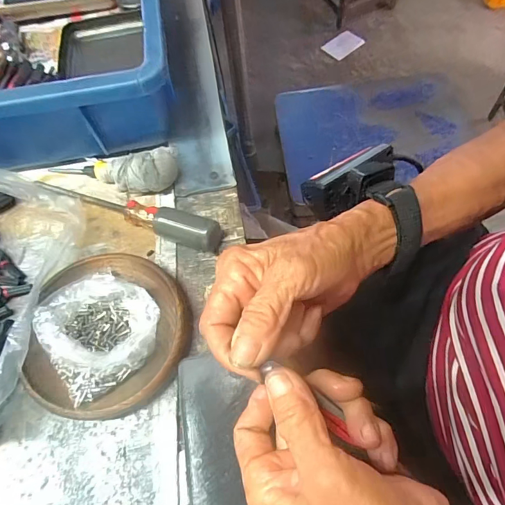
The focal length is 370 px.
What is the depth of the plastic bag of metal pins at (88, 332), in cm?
25.0
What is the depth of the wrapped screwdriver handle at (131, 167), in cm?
30.6
